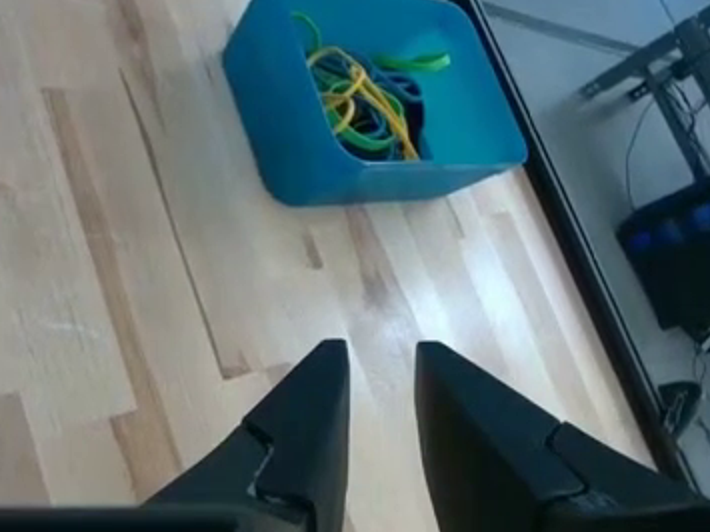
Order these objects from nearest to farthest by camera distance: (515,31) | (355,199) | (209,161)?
1. (209,161)
2. (355,199)
3. (515,31)

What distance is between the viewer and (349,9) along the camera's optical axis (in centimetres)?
40.7

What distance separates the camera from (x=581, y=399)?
0.499 meters

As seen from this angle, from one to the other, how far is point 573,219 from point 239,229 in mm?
328

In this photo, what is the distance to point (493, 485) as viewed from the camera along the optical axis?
7.4 cm

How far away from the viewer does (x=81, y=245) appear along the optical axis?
28.1 cm

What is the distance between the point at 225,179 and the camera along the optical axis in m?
0.349

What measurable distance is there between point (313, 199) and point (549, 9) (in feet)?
9.918

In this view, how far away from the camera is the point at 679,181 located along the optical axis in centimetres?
328.8

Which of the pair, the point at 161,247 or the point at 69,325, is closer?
the point at 69,325

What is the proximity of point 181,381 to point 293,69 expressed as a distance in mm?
165

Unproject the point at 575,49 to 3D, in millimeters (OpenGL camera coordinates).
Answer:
(1037, 1025, -3098)

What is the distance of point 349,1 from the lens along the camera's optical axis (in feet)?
1.309

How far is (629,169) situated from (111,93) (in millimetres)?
2992

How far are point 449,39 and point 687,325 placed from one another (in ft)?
8.295

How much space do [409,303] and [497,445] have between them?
1.105 ft

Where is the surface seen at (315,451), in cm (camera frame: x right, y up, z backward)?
(-0.4, -1.9, -6.7)

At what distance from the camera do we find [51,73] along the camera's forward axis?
0.994ft

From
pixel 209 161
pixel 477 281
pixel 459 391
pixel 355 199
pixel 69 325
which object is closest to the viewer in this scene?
pixel 459 391

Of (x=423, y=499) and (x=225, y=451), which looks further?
(x=423, y=499)

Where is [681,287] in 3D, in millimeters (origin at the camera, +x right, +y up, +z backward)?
(1266, -81, -2564)

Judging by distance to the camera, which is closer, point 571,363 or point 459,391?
point 459,391

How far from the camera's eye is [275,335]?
0.333 metres
